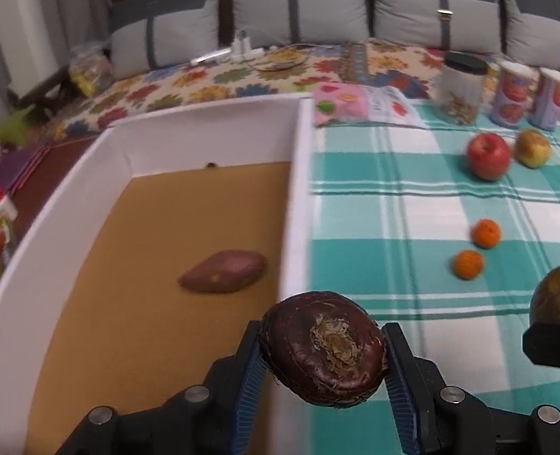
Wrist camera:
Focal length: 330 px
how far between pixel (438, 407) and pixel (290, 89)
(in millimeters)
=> 906mm.
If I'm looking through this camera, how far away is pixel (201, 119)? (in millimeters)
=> 438mm.
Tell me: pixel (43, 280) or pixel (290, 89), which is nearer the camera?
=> Pixel (43, 280).
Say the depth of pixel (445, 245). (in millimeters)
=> 333mm.
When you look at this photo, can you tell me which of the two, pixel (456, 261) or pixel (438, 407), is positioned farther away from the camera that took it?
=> Pixel (456, 261).
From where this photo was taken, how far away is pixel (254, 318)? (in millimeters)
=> 302mm.
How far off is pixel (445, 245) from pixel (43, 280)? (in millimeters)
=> 460mm.
